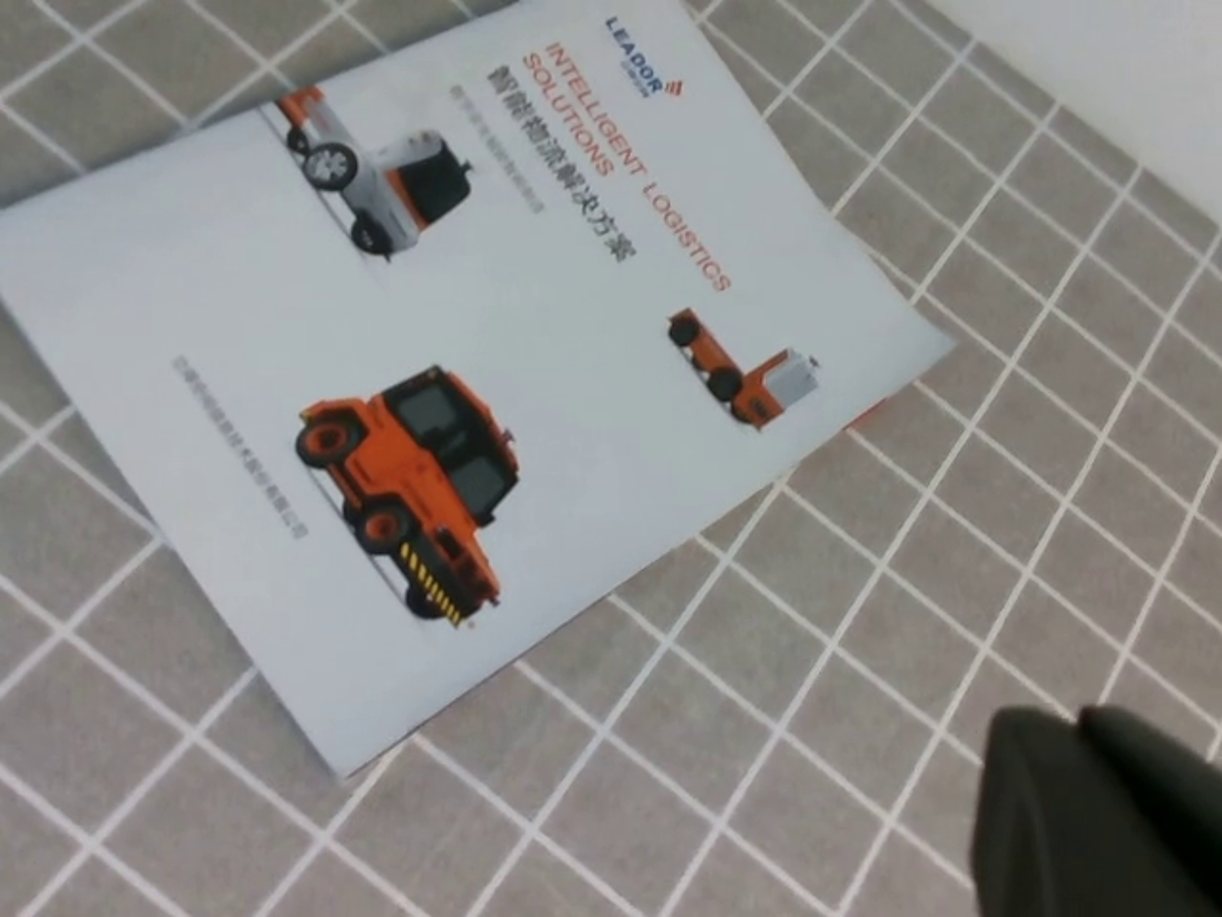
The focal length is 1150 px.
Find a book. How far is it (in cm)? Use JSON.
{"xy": [440, 335], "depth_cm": 41.0}
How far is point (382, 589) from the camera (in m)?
0.372
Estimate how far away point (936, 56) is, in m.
0.531
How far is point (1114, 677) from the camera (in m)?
0.444
